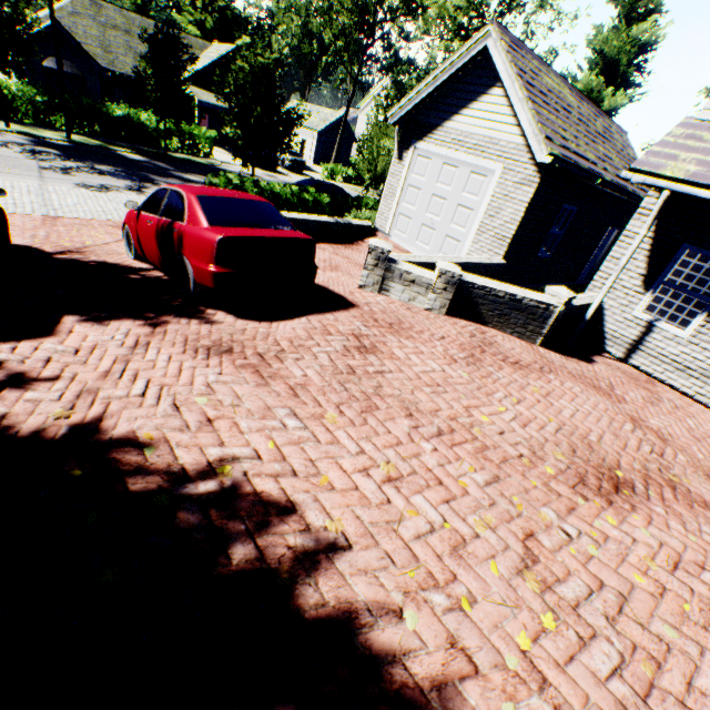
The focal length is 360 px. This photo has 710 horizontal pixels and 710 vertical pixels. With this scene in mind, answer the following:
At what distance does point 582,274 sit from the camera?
15055mm

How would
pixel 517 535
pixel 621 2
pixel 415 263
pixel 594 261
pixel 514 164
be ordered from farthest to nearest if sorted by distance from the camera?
1. pixel 621 2
2. pixel 594 261
3. pixel 514 164
4. pixel 415 263
5. pixel 517 535

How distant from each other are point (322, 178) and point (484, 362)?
1284 inches

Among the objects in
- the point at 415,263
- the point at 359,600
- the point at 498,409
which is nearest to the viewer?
the point at 359,600

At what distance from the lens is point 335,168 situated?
32.5 meters

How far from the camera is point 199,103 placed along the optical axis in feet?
92.7

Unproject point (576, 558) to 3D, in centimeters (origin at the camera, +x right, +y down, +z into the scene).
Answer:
(185, 170, 297)

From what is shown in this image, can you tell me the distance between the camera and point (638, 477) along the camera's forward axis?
14.1ft

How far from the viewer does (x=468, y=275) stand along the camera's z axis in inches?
259

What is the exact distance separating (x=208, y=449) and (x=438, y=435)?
2317 millimetres

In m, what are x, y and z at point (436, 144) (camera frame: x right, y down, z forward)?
(2.49, -6.42, 10.84)

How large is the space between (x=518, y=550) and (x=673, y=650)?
115 centimetres

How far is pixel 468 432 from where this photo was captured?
4.03 meters

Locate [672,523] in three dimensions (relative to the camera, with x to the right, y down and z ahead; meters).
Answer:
(3.36, 1.78, 3.75)

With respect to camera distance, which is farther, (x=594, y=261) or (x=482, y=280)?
(x=594, y=261)

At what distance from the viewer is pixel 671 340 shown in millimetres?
7395

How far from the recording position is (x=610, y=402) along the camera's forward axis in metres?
5.96

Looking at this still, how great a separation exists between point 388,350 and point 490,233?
6719 millimetres

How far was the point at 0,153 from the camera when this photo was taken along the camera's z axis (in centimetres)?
1395

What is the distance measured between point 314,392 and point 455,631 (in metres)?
2.42

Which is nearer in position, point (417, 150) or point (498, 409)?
point (498, 409)

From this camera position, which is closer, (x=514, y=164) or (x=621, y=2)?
(x=514, y=164)

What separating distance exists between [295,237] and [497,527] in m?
4.51
